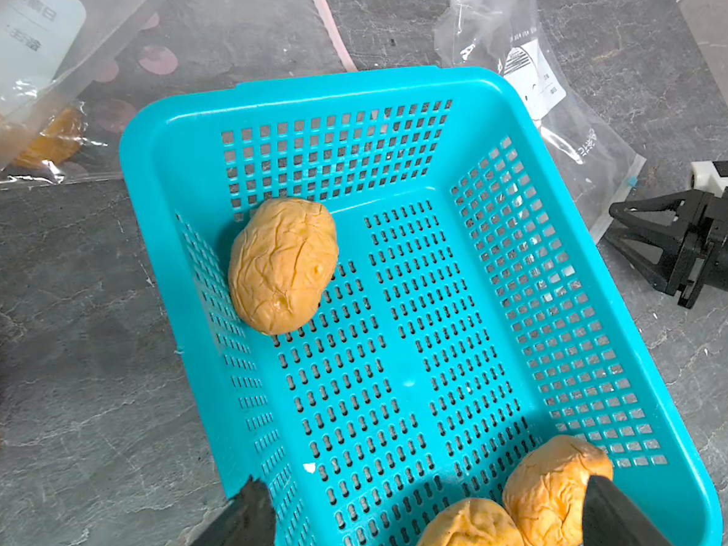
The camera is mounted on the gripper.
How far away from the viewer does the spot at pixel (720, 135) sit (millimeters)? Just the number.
565
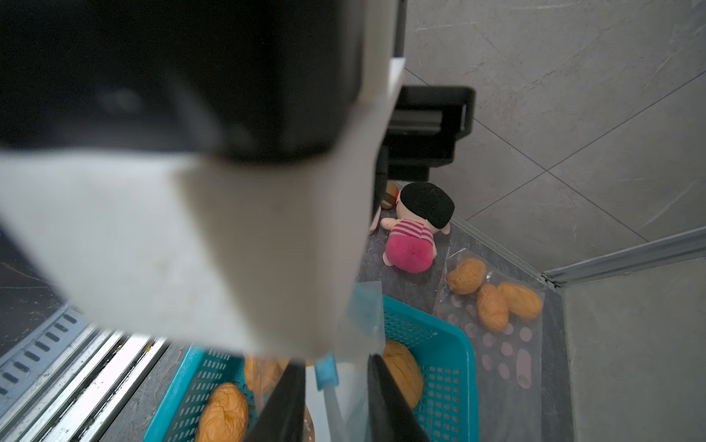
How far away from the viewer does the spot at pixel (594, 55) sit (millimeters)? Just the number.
373
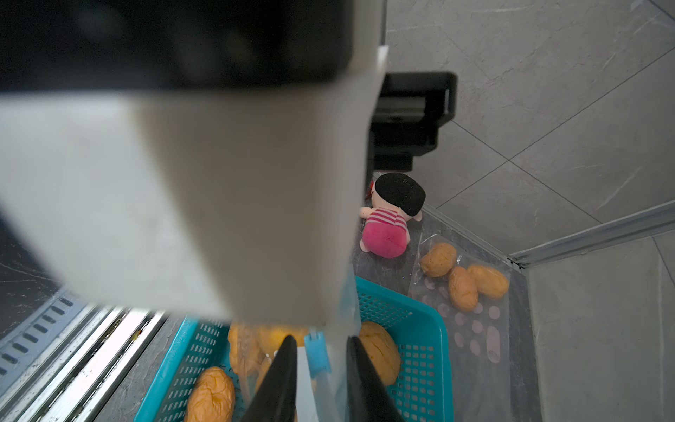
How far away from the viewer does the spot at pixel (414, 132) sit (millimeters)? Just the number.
104
